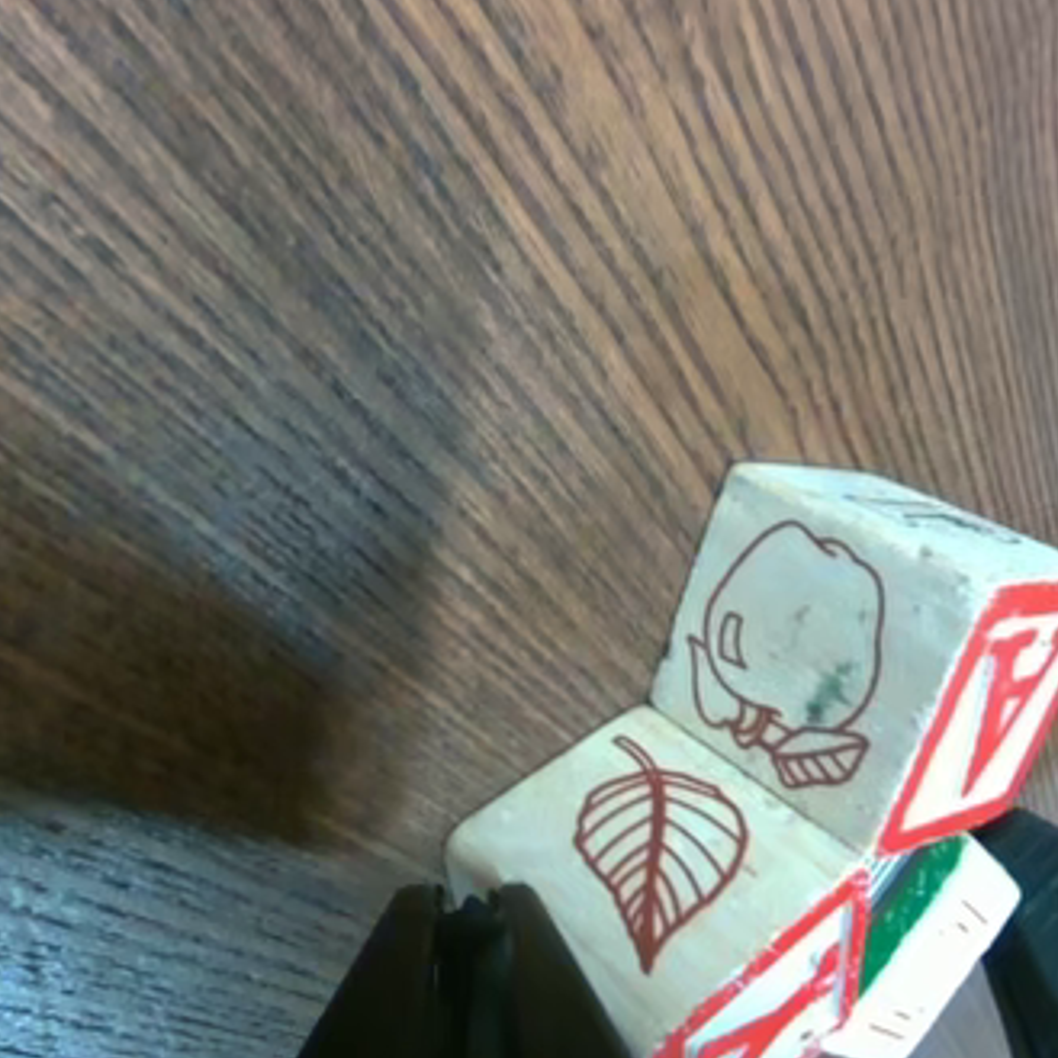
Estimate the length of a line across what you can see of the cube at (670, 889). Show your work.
Physical size ≈ 3.9 cm
Endpoints: (547, 766), (818, 1036)
Size in the image = √((818 - 547)² + (1036 - 766)²) = 383 px
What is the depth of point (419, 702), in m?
0.096
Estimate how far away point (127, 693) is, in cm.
7.7
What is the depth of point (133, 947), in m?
0.088
